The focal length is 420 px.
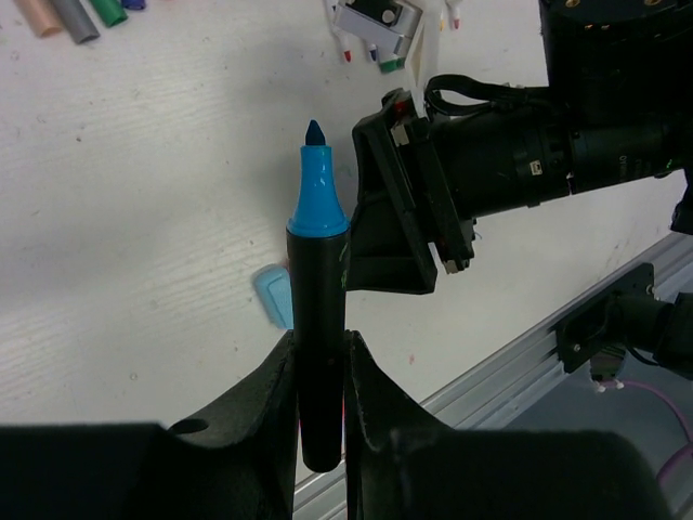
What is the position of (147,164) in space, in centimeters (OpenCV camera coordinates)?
(-12.2, -5.9, 24.9)

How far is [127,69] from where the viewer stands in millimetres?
235

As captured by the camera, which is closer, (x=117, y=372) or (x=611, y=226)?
(x=117, y=372)

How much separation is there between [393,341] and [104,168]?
25.2 centimetres

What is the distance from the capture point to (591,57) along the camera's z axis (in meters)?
0.158

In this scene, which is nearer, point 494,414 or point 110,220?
point 110,220

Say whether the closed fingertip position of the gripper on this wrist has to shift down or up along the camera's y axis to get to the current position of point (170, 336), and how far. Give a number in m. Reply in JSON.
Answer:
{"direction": "down", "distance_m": 0.023}

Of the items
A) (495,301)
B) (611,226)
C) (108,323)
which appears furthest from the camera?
(611,226)

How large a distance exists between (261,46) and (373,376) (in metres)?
0.247

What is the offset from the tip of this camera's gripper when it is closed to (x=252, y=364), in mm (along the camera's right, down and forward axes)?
(-65, 49, 158)

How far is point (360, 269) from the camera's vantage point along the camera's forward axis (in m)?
0.261

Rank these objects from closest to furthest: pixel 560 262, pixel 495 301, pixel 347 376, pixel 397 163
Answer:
pixel 347 376 < pixel 397 163 < pixel 495 301 < pixel 560 262

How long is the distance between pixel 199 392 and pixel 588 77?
28.5cm

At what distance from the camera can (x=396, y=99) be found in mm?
220

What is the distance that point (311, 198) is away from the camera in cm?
10.5

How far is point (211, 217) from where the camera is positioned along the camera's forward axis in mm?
273

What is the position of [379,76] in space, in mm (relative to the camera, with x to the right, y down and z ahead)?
(20, -141, 317)

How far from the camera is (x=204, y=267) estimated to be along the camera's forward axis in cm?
27.6

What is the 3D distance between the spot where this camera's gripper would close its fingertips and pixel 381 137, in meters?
0.105

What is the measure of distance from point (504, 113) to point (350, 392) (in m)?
0.172

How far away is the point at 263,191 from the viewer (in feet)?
0.944

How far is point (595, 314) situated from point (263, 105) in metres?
0.446

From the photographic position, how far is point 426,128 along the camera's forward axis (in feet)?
0.656

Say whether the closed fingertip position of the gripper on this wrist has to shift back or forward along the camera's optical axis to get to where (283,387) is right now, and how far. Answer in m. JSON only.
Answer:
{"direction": "back", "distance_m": 0.055}

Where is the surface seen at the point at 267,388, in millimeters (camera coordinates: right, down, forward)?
(-19, 27, 92)

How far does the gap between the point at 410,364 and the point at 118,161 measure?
281 millimetres

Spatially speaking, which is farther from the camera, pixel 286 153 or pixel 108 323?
pixel 286 153
